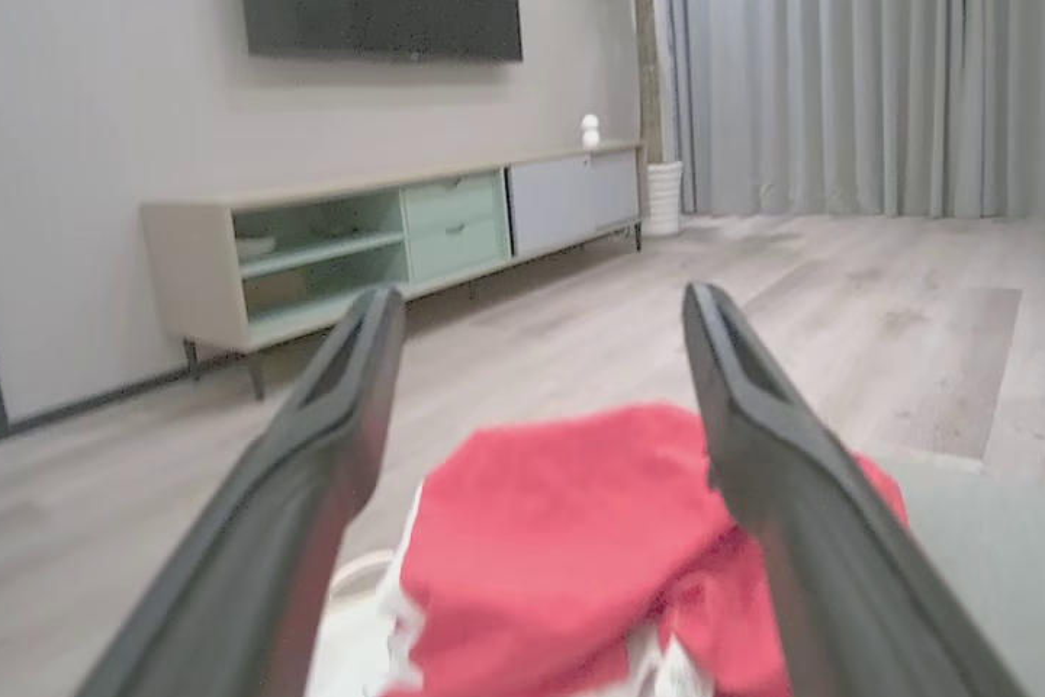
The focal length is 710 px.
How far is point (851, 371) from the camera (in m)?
1.620
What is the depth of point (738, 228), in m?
3.522
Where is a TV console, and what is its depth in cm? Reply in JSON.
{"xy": [418, 231], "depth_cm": 212.0}
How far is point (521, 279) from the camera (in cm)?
282.2
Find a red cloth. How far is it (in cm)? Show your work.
Pixel: (579, 540)
Edges: (587, 417), (587, 687)
Span in pixels = 687 − 417 = 270 px
Actual span ≈ 12.6 cm
Depth = focal length × actual span ÷ span in pixels = 710 × 12.6 ÷ 270 = 33.1 cm
